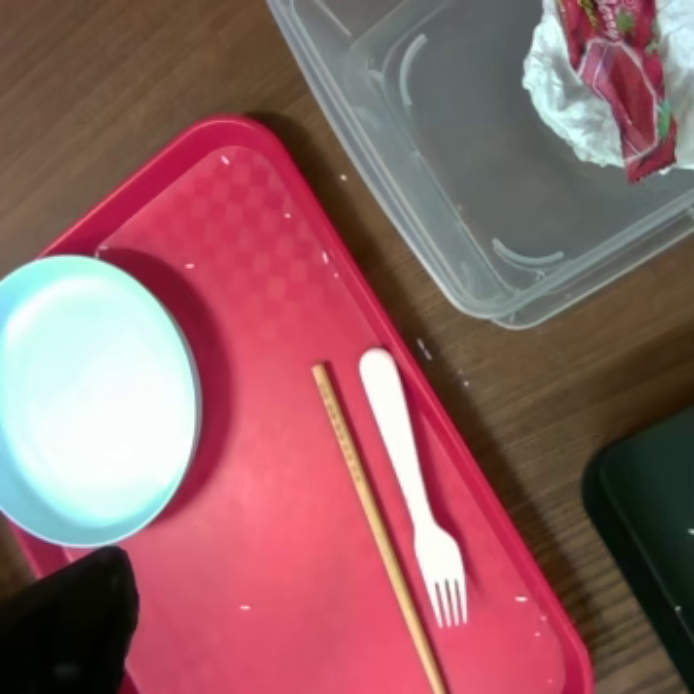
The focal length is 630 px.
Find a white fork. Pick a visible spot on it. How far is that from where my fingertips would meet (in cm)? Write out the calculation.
Where the fingertips would meet: pixel (436, 579), depth ~ 9.5 cm
White fork: pixel (440, 562), depth ~ 35.7 cm
Forward = object depth - fingertip depth = 35.7 - 9.5 = 26.2 cm
Right of the fingertips ~ 0.2 cm
Down from the fingertips ~ 8.7 cm
Straight-line distance = sqrt(forward**2 + right**2 + down**2) = sqrt(26.2**2 + 0.2**2 + 8.7**2) = 27.6 cm
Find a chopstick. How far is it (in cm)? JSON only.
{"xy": [319, 368], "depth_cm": 37.2}
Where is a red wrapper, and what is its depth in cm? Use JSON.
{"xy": [623, 69], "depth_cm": 29.1}
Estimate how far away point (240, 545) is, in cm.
39.3
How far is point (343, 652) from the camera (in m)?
0.379
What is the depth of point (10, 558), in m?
0.439
